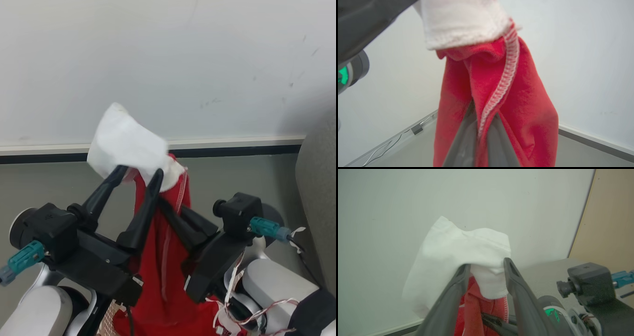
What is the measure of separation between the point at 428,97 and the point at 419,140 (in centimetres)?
25.9

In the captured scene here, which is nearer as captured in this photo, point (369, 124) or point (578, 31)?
point (578, 31)

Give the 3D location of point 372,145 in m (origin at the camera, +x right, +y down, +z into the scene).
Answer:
(-0.621, 0.335, 0.649)

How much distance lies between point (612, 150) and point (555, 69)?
400mm

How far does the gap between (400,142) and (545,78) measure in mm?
882

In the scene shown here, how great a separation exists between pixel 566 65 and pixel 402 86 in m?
0.811

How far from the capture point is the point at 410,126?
0.769m

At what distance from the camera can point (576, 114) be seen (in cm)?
52.6

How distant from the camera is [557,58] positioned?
0.505m

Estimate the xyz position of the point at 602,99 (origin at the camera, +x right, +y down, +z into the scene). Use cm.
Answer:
(41.9, 5.8, 44.1)

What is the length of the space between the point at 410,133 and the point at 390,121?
0.141m

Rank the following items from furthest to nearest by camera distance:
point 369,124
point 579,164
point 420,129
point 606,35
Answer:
point 420,129, point 369,124, point 579,164, point 606,35

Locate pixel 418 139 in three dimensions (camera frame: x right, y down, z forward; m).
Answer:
(-0.399, 0.326, 0.727)

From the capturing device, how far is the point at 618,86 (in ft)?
1.296

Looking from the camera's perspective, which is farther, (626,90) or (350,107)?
(350,107)

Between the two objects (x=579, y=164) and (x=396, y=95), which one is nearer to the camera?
(x=579, y=164)

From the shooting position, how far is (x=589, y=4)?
1.247ft

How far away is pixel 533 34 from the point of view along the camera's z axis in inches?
21.18

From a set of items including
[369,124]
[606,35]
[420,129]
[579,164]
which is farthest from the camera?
[420,129]

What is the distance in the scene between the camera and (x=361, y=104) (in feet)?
1.959

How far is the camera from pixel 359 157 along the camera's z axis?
0.606 m

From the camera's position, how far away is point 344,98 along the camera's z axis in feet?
1.843

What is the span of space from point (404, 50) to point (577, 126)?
0.930 metres
